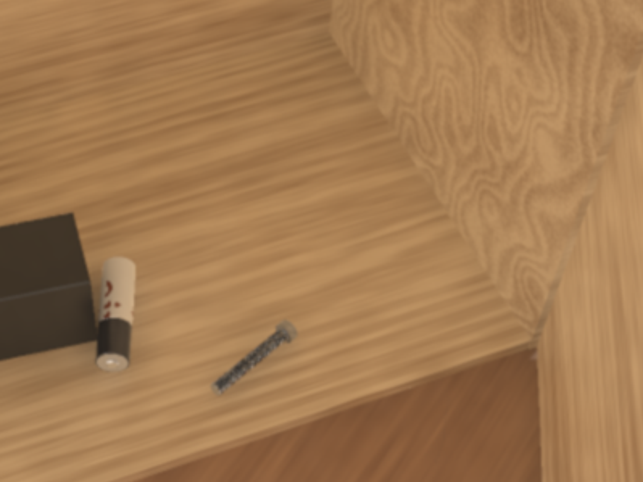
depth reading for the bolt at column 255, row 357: 0.520 metres
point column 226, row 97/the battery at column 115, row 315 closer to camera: the battery at column 115, row 315
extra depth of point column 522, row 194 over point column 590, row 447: 0.080 metres
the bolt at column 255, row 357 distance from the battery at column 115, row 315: 0.061 metres
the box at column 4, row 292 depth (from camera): 0.488 metres
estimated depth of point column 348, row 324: 0.542 metres
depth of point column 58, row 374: 0.515 metres
